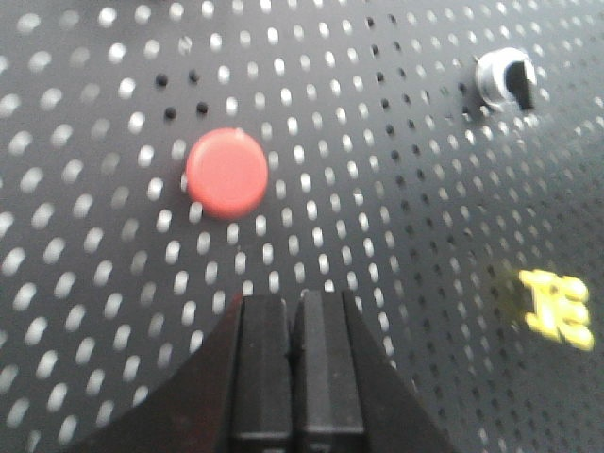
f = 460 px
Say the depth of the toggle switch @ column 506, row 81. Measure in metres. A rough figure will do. 0.31 metres.
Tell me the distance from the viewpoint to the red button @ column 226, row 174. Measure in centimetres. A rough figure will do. 22 centimetres.
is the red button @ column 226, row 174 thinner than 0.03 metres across Nope.
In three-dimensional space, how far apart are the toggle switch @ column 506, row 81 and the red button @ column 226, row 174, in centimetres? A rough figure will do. 20 centimetres.
